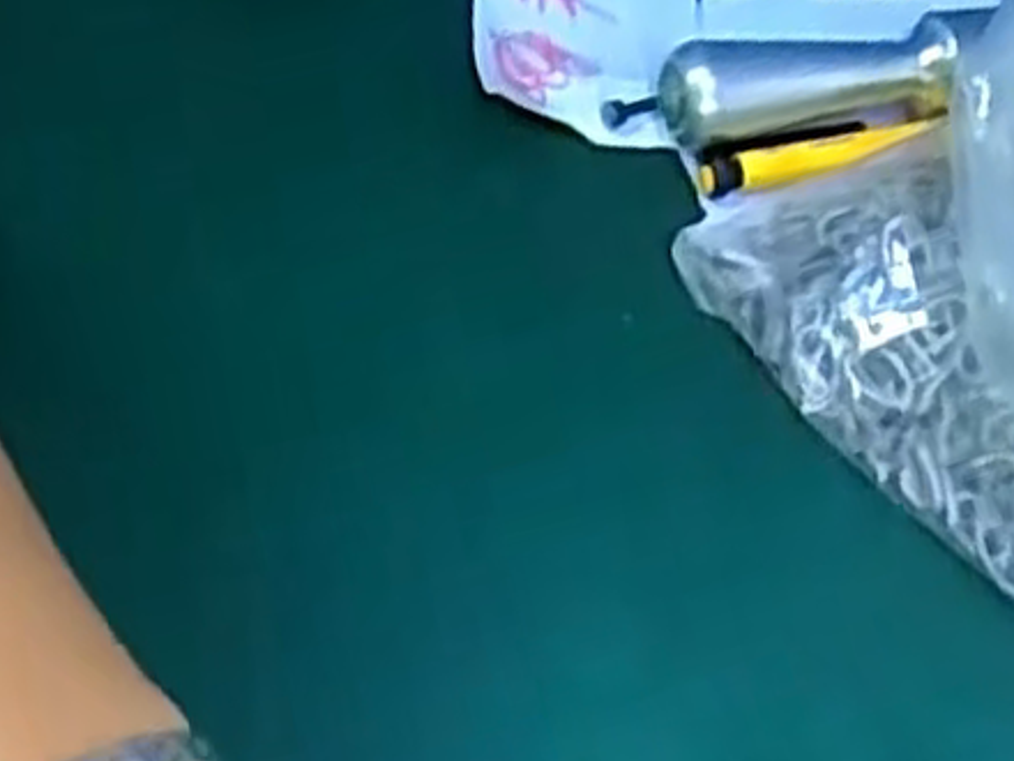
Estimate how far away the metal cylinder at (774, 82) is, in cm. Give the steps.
Edge pixels: (604, 109), (958, 55)
True span ≈ 7.8 cm
Apparent span = sqrt((958 - 604)^2 + (109 - 55)^2) = 358 px
Focal length ≈ 1570 px
Distance from the camera = focal length * true span / apparent span = 1570 * 7.8 / 358 = 34.2 cm
